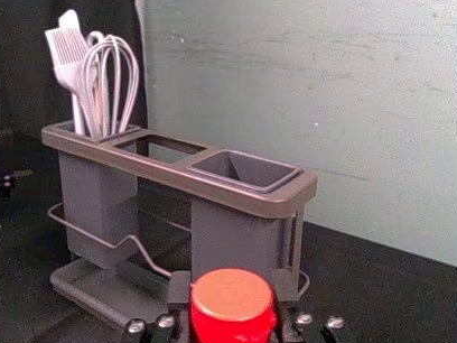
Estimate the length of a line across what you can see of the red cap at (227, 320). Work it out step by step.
True span: about 2.6 cm
Opposite edges: (192, 320), (276, 320)
Span in pixels = 276 - 192 = 84 px
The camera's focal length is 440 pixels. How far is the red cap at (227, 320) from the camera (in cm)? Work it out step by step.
Depth = focal length * true span / span in pixels = 440 * 2.6 / 84 = 13.6 cm
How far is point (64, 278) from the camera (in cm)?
41.6
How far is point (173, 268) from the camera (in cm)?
47.0
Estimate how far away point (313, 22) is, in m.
0.788
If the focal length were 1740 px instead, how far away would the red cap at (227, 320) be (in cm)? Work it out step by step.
Depth = focal length * true span / span in pixels = 1740 * 2.6 / 84 = 53.9 cm
